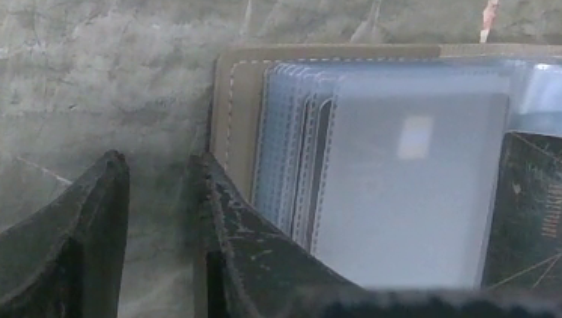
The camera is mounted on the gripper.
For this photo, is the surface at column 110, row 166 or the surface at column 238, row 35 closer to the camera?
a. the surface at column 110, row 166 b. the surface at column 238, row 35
a. the surface at column 110, row 166
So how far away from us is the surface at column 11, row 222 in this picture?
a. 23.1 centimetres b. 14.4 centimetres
b. 14.4 centimetres
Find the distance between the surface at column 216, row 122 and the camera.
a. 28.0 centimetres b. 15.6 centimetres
b. 15.6 centimetres
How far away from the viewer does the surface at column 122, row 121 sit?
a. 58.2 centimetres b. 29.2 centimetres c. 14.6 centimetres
c. 14.6 centimetres
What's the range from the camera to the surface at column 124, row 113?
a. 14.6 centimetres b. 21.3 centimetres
a. 14.6 centimetres
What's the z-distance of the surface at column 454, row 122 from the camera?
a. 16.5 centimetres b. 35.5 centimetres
a. 16.5 centimetres
